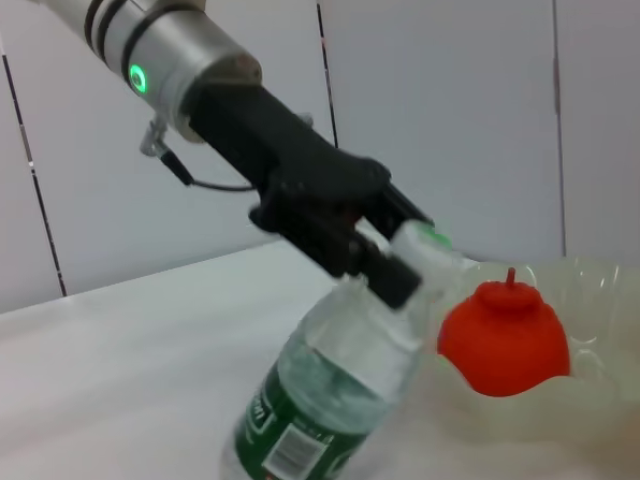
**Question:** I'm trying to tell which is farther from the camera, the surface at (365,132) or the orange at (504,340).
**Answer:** the surface at (365,132)

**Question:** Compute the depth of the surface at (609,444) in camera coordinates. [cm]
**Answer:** 38.8 cm

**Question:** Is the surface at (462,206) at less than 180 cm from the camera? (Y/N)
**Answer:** Y

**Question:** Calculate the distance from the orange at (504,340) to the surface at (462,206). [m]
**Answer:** 0.332 m

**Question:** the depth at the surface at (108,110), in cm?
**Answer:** 84.5 cm

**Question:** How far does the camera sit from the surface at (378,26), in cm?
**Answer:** 80.6 cm

